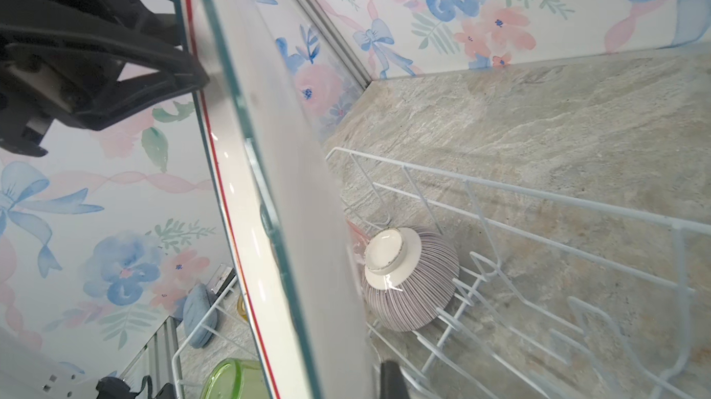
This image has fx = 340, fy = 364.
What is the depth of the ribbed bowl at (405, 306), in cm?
33.0
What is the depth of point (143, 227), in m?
0.726
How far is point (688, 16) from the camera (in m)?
0.376
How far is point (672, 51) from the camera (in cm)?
38.2
